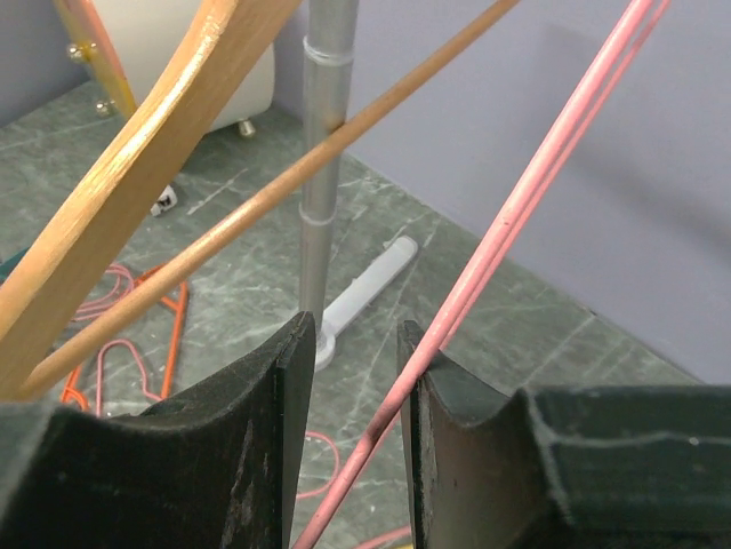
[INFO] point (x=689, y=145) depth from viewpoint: 0.397 metres
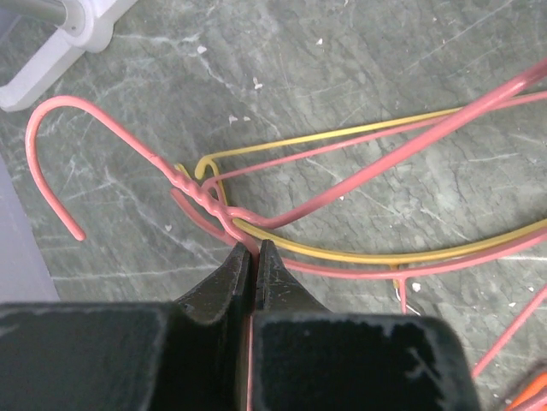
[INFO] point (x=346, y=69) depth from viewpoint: 0.279 metres
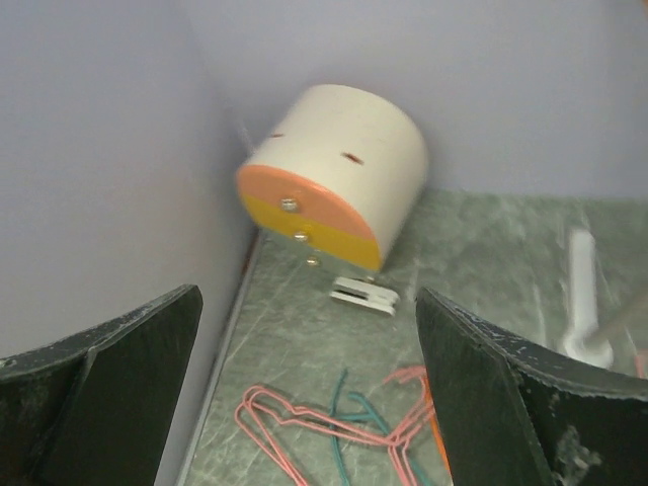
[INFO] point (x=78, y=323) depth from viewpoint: 0.404 metres
